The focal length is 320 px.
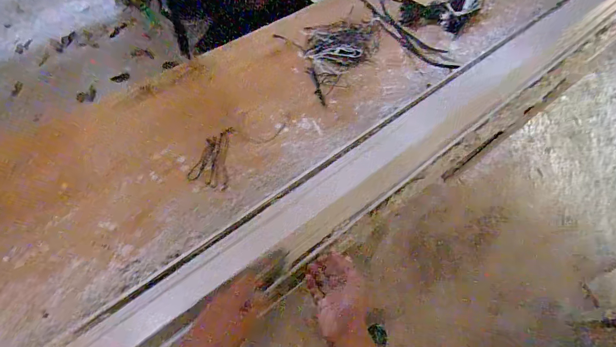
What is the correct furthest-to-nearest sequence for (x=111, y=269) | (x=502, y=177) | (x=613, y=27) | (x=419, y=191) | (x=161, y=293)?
(x=502, y=177) → (x=613, y=27) → (x=419, y=191) → (x=111, y=269) → (x=161, y=293)

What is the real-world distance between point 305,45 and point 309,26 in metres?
0.069

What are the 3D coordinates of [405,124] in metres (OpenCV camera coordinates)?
(0.221, -0.110, 0.716)

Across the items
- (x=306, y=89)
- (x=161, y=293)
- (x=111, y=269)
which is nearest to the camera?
(x=161, y=293)

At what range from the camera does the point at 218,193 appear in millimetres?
655

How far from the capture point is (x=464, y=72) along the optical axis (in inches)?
31.30

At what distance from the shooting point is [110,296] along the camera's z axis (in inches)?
22.02

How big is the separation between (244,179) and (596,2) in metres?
1.202

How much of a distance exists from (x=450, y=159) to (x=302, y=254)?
16.50 inches

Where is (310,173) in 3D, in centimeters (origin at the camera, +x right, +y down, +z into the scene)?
(0.5, 0.0, 63.7)

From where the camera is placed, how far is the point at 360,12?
3.094ft

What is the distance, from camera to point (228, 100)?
777 mm

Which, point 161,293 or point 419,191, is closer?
point 161,293

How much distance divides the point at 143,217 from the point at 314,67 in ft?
1.780

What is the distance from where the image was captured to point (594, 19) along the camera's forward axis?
95.9cm

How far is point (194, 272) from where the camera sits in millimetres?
536

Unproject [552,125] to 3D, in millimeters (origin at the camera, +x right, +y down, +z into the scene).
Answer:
(1457, -289, 1893)

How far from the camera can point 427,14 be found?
0.945 m

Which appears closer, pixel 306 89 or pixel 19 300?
pixel 19 300

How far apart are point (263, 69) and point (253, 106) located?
0.424 feet

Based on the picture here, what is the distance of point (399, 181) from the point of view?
674 millimetres

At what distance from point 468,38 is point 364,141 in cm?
57.7
